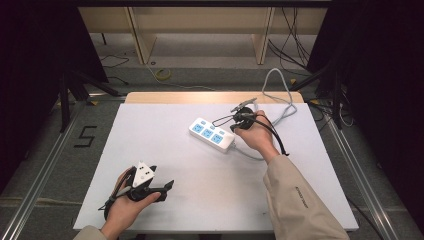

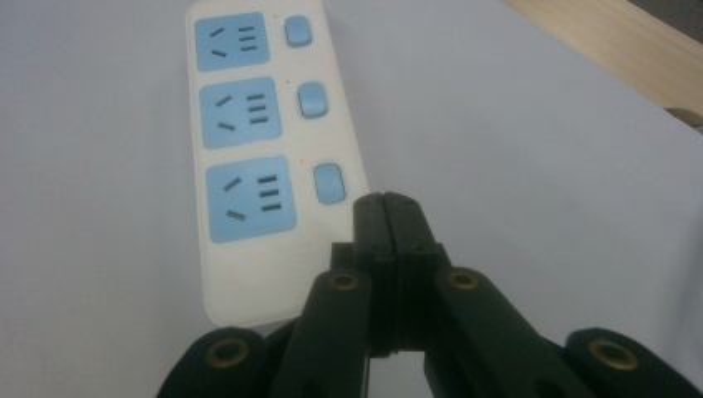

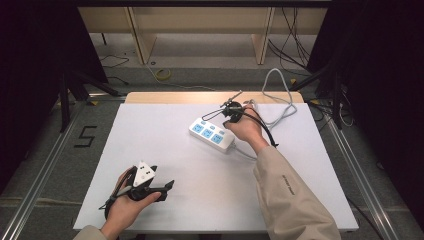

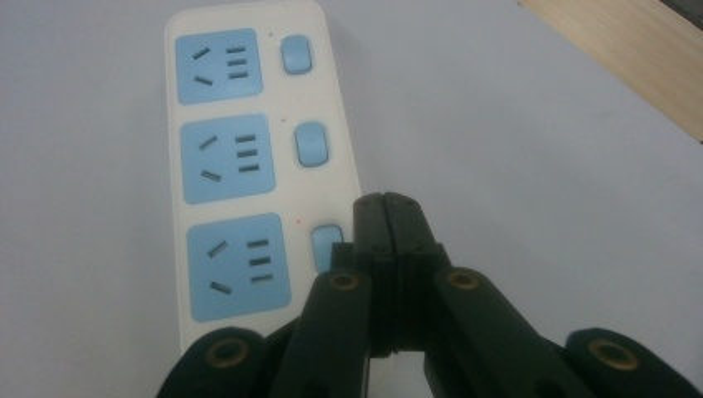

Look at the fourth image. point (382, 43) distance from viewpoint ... 8 inches.
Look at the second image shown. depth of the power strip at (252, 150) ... 6 inches.
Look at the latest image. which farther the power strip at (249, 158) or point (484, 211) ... Point (484, 211).
